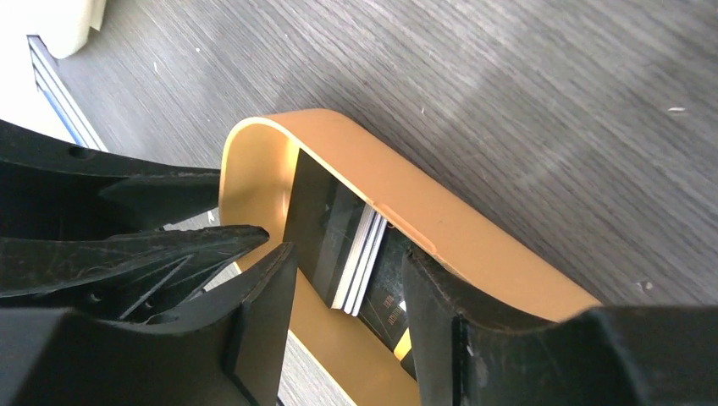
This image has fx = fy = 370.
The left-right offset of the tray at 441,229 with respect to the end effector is 0.032 m right.
